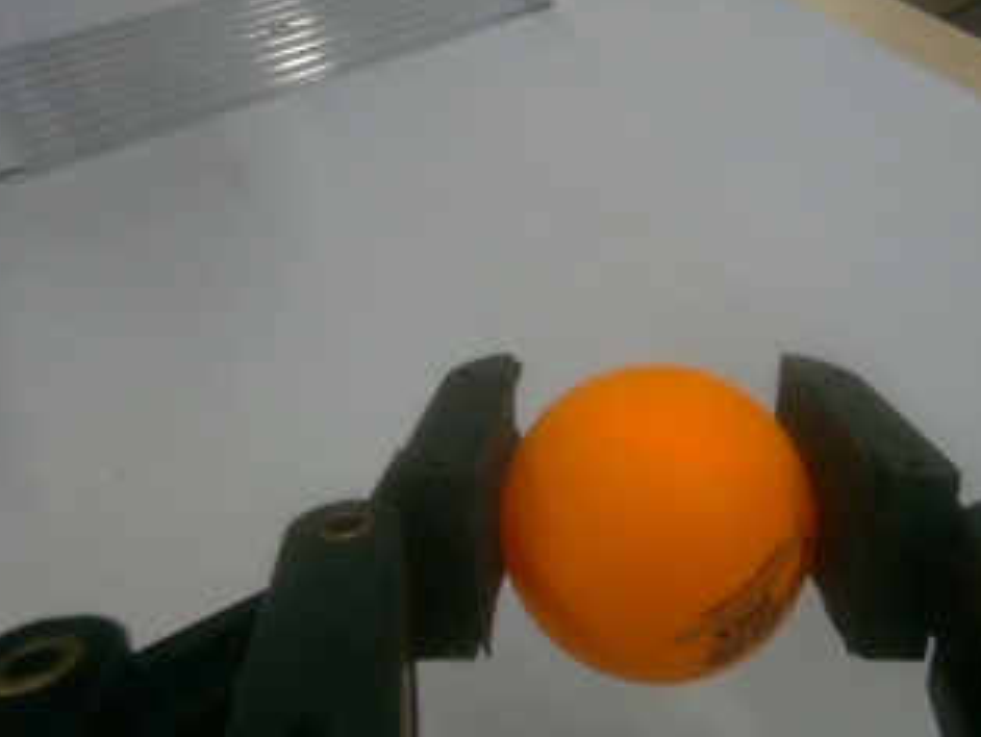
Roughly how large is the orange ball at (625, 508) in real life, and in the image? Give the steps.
Real size: about 3.6 cm
Opposite edges: (515, 453), (795, 593)
Size in the image = sqrt((795 - 515)^2 + (593 - 453)^2) = 313 px
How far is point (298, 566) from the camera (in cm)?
6.1
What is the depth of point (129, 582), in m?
0.162
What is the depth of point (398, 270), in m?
0.227
